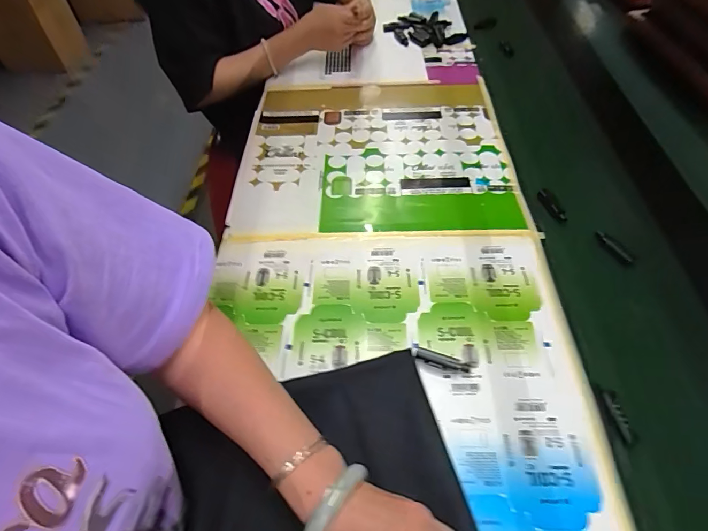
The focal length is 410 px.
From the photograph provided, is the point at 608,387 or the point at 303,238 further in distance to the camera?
the point at 303,238

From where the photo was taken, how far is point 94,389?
0.229 m

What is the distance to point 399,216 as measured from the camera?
0.549 metres

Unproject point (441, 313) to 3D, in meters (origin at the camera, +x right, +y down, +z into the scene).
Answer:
(0.098, 0.053, 0.461)

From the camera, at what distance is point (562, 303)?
47.5 centimetres

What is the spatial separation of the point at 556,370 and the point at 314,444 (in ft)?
0.839

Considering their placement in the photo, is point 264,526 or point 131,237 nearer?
point 131,237

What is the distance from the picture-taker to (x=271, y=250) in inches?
20.61

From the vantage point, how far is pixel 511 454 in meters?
0.368

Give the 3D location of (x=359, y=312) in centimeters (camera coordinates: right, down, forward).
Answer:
(0.6, 5.3, 46.8)

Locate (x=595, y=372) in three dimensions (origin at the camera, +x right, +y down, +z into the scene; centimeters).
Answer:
(24.3, 10.7, 41.6)

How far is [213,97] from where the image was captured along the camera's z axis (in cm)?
75.2

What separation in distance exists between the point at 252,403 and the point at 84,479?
0.134m

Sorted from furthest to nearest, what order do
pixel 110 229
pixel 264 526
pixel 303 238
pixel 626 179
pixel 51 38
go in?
1. pixel 51 38
2. pixel 626 179
3. pixel 303 238
4. pixel 264 526
5. pixel 110 229

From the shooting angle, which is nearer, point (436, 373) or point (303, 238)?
point (436, 373)

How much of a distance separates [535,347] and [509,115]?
523mm

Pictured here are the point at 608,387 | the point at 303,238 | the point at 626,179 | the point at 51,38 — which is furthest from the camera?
the point at 51,38

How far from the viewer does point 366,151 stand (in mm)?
632

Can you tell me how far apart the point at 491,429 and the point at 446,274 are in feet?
0.587

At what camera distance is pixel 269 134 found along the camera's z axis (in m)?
0.668

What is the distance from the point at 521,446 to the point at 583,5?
3.999 ft

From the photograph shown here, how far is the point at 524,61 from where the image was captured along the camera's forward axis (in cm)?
79.4

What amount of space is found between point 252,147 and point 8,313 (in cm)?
49.7
